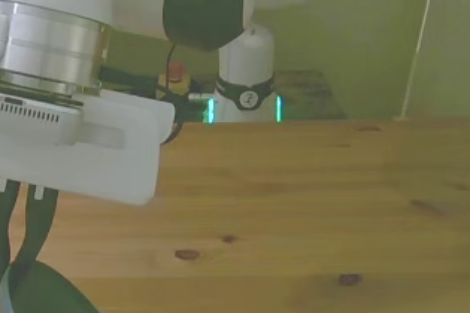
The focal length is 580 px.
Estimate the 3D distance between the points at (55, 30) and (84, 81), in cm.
4.1
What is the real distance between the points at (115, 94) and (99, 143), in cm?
3.8
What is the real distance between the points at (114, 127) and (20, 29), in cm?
9.4
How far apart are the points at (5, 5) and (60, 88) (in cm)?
6.7
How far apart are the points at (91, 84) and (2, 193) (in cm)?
10.8
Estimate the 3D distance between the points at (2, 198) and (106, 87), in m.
0.12
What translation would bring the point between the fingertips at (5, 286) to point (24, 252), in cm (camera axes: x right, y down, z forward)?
1.9, -3.0, -1.6
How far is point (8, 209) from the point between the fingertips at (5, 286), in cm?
6.6
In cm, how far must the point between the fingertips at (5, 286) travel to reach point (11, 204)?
6.8
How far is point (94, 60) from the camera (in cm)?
41.2
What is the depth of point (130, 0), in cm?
46.0
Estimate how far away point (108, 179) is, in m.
0.42
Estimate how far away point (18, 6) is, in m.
0.39
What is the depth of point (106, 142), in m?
0.42
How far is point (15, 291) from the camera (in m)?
0.45
